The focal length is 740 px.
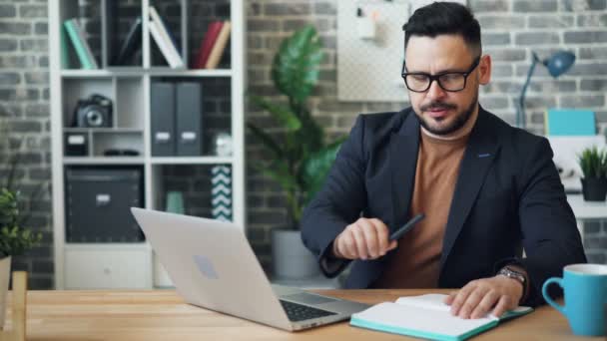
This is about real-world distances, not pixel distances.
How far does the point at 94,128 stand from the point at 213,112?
2.04ft

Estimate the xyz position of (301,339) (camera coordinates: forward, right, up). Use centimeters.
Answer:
(126, 0, -29)

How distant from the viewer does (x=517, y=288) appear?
56.7 inches

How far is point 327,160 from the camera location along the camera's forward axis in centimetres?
355

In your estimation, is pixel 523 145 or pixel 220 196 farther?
pixel 220 196

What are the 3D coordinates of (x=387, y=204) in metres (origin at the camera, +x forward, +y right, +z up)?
(1.97, 0.22, -0.09)

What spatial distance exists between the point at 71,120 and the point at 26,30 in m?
0.58

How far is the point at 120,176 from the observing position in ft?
11.6

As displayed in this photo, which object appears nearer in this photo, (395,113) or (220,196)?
(395,113)

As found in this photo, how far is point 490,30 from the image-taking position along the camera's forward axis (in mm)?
3857

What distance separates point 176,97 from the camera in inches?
140

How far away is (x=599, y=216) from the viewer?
293 cm

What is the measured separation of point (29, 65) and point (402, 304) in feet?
10.1

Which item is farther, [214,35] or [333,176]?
[214,35]

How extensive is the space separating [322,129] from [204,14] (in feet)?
2.82

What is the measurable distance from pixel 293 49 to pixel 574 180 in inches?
59.9

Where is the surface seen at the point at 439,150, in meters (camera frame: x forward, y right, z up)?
(2.03, 0.37, 0.06)

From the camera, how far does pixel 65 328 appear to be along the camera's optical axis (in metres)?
1.38

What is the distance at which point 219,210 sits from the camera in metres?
3.61

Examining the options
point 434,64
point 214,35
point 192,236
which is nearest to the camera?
point 192,236

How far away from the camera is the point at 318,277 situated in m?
3.71

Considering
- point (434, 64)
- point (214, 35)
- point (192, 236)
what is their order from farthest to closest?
point (214, 35), point (434, 64), point (192, 236)

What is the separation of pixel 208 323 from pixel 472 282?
51 centimetres
